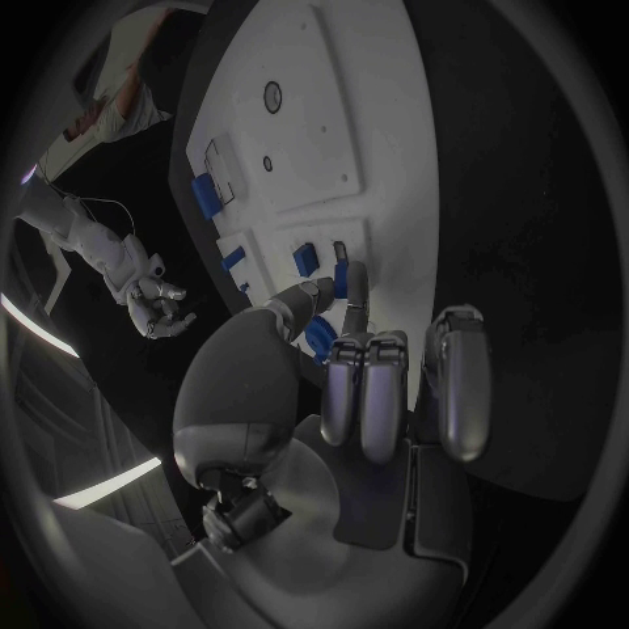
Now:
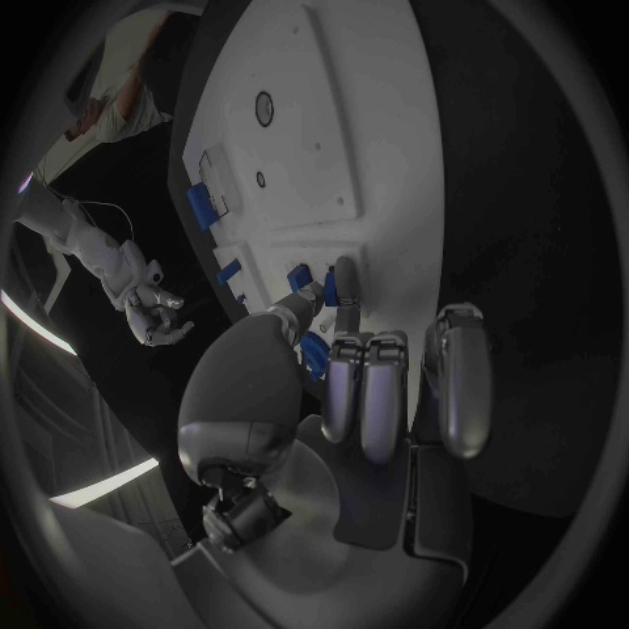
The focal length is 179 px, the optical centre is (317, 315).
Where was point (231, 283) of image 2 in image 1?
[234, 272]
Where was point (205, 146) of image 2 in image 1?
[211, 136]
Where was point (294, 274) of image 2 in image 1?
[299, 252]
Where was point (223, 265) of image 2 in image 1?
[226, 254]
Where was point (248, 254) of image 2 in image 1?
[252, 241]
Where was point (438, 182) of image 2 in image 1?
[432, 157]
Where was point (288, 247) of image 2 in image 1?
[294, 227]
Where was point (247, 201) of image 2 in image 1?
[252, 187]
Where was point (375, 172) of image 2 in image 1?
[375, 151]
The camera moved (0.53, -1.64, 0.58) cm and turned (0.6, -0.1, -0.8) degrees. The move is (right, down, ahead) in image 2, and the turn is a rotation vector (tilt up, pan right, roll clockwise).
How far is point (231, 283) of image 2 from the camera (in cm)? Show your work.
Same point in image 1: (234, 272)
Lens distortion: too large to triangulate
Depth by eye ≈ 34.1 cm
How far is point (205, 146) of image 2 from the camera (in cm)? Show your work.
Same point in image 1: (211, 136)
Lens distortion: too large to triangulate
Depth by eye ≈ 17.3 cm
